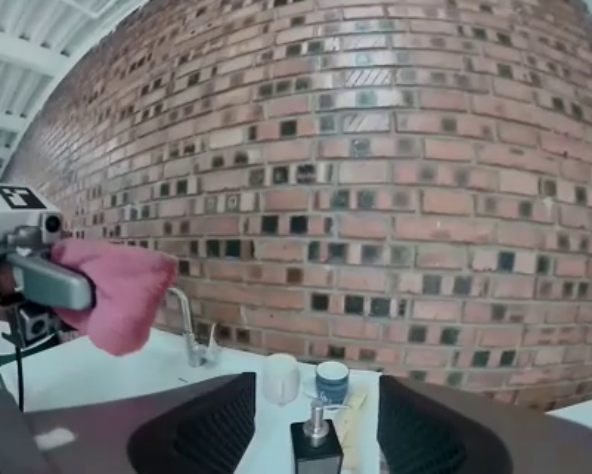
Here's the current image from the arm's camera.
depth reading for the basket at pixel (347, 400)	Can't see any basket.
d(the surface at (377, 195), the surface at (501, 163))	0.304 m.
white cup pixel	(281, 377)
